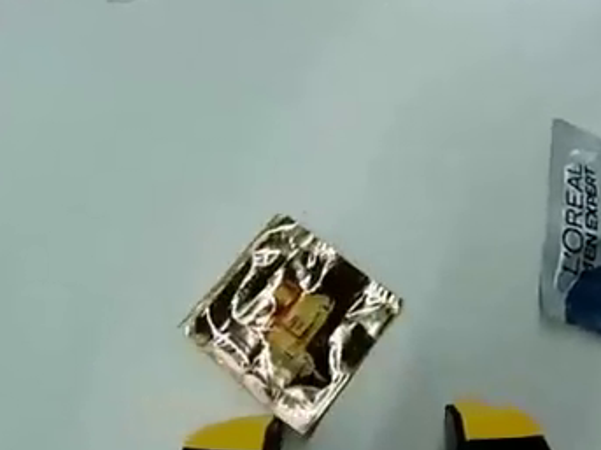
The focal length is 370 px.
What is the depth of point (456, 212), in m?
0.156
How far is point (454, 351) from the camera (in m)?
0.133
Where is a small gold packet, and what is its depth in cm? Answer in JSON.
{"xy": [295, 316], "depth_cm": 13.6}
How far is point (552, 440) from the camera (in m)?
0.119
